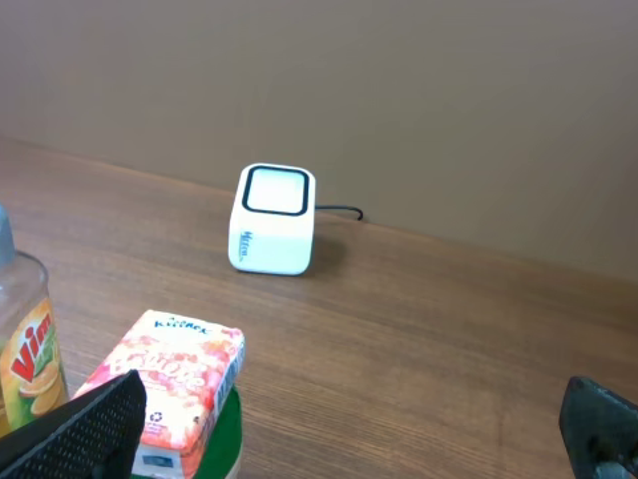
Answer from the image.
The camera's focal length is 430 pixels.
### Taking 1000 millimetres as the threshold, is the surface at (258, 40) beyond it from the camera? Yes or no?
No.

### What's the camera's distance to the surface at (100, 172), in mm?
688 millimetres.

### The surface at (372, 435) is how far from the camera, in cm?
30.4 centimetres.

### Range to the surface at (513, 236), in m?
0.582 metres.

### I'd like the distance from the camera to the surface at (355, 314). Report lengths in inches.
16.9 inches.

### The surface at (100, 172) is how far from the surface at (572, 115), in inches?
26.4 inches.

